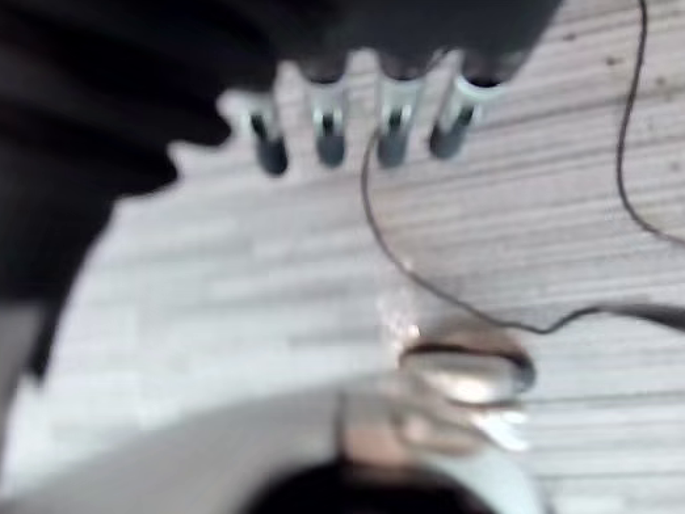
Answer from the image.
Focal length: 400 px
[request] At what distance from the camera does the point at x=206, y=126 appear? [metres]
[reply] 0.087 metres.
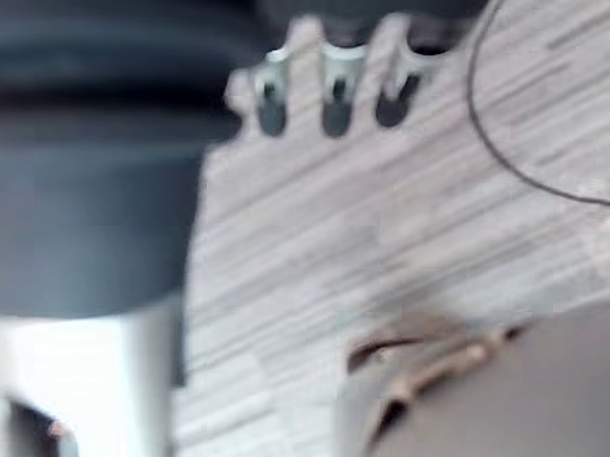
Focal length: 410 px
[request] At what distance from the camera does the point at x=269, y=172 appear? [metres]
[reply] 0.609 metres.
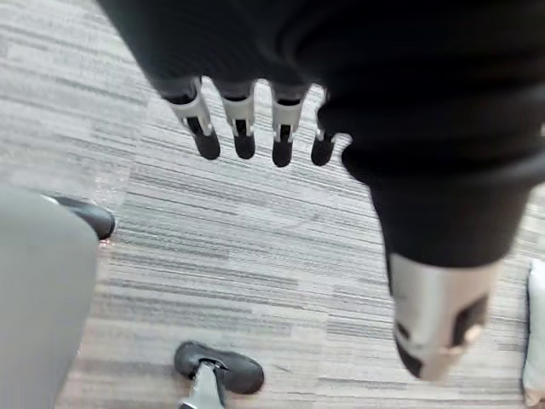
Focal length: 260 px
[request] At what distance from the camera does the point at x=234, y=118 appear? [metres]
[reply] 0.151 metres.
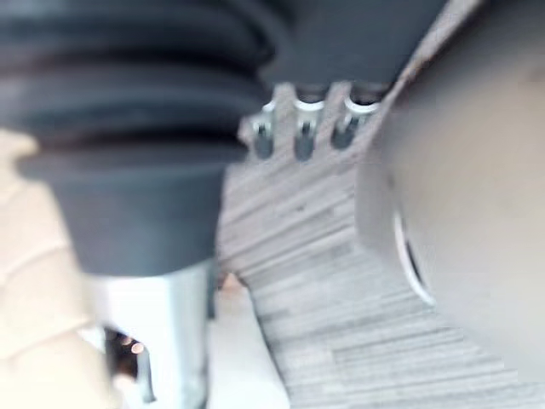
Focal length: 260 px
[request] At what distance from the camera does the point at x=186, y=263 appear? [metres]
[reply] 0.066 metres.
